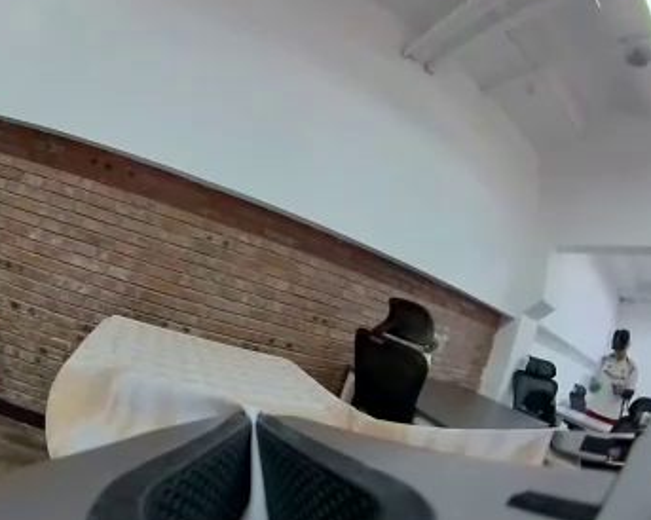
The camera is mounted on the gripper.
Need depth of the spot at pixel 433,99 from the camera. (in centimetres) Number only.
186.8
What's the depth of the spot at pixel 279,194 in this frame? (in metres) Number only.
1.330
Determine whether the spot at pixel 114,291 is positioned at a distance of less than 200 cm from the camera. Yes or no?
Yes
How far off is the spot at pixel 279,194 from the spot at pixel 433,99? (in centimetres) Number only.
136.4
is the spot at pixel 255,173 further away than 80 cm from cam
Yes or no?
Yes
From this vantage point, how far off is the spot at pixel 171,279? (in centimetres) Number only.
120.3
